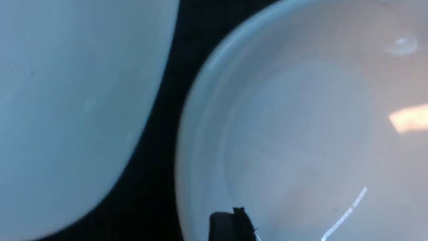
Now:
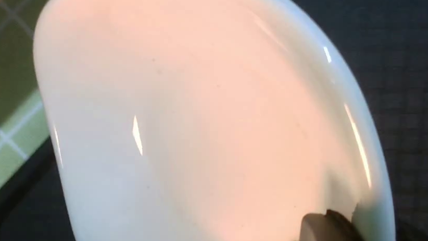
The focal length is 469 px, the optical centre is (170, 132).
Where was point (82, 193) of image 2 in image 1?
out of view
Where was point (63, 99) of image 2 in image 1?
out of view
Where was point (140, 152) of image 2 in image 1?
out of view
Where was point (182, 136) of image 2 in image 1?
out of view
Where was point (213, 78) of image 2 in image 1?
out of view
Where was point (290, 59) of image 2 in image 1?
out of view
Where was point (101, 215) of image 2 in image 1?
out of view
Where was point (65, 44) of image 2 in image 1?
out of view
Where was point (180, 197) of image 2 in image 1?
out of view
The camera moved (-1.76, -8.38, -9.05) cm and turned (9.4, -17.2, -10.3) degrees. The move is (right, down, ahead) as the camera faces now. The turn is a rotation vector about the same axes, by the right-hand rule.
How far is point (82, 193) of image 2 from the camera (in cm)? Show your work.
In image 1: out of view, so can't triangulate
Depth ≈ 17.3 cm
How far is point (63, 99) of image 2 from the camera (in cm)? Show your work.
In image 1: out of view, so can't triangulate
Depth ≈ 16.7 cm
